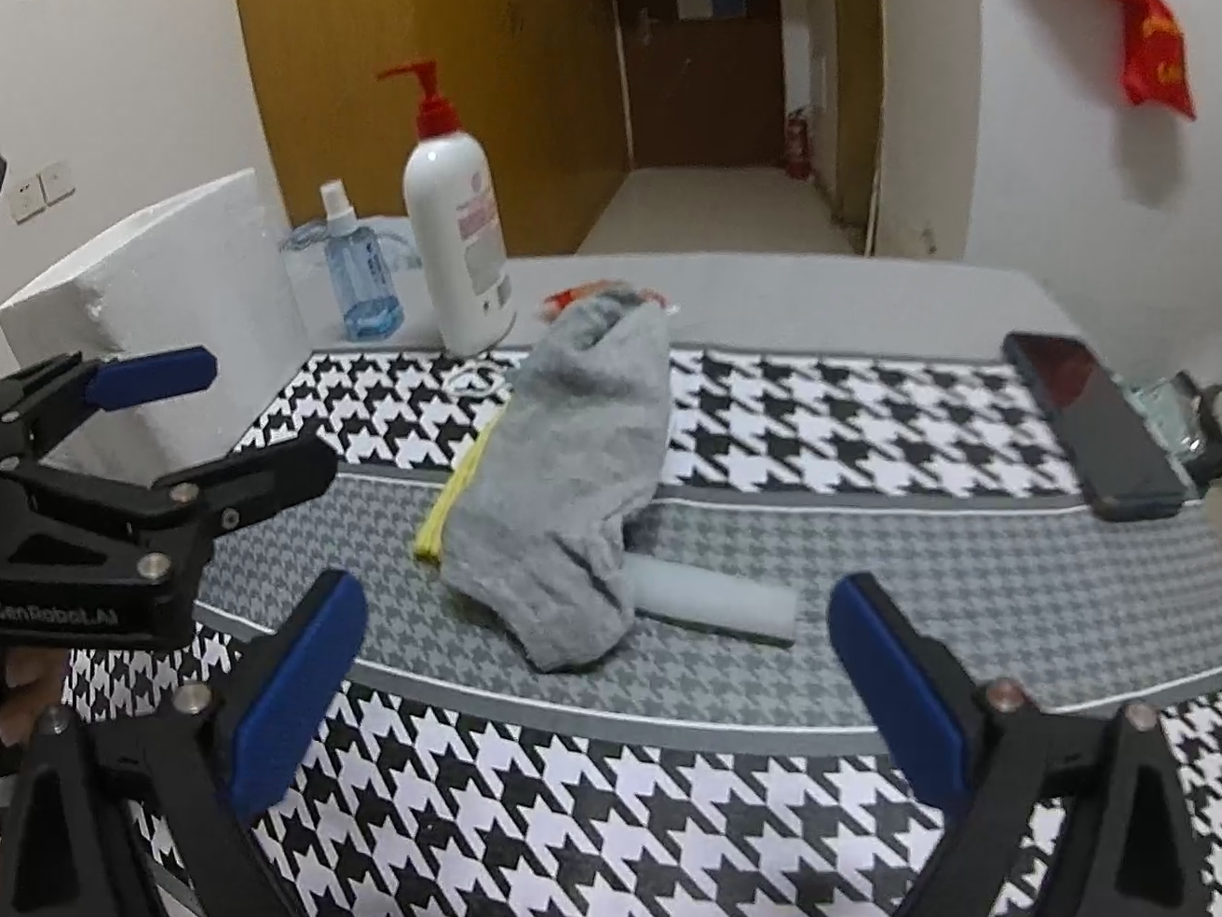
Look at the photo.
The direct distance between the foam box at (193, 268) and the grey sock at (535, 534) works out to 279 millimeters.
The photo places the grey sock at a depth of 213 millimeters.
To grasp the grey sock, the gripper must open about 72 millimeters.
